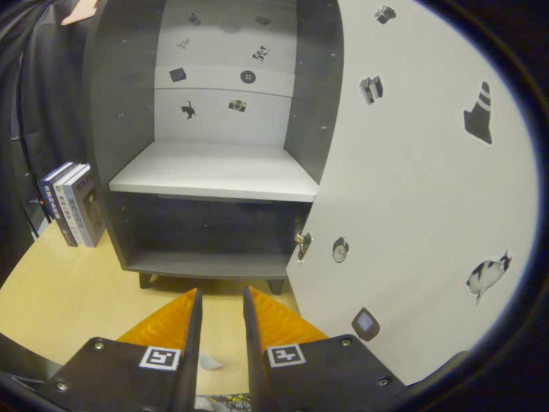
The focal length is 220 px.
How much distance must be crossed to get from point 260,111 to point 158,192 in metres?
0.364

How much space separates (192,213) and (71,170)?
40.1 cm

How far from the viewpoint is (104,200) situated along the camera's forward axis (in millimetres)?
257

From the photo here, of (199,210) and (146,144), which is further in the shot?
(199,210)

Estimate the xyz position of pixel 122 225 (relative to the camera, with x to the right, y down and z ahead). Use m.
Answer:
(-0.265, 0.039, 0.316)

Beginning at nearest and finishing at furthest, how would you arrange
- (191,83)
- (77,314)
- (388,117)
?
1. (388,117)
2. (77,314)
3. (191,83)

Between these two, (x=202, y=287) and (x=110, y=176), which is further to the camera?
(x=202, y=287)

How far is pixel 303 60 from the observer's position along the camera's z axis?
15.74 inches

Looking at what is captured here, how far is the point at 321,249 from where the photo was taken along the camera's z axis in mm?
311

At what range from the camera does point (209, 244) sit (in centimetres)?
44.3

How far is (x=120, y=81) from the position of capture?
23.4 centimetres

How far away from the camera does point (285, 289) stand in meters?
0.499

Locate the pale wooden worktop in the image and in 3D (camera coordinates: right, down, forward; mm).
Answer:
[72, 298], at (-442, 254, 294)

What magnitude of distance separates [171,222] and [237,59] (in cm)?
49.8

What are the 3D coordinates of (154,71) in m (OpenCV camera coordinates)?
(-0.264, -0.382, 0.377)

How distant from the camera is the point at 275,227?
1.783 feet

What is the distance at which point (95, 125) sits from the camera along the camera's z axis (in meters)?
0.202

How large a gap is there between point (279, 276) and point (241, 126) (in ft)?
1.357
